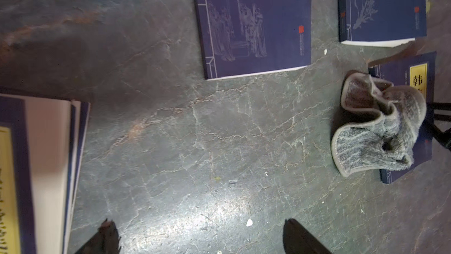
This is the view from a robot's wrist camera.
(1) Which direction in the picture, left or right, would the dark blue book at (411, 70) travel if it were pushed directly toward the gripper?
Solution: Left
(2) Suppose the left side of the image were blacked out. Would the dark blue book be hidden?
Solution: No
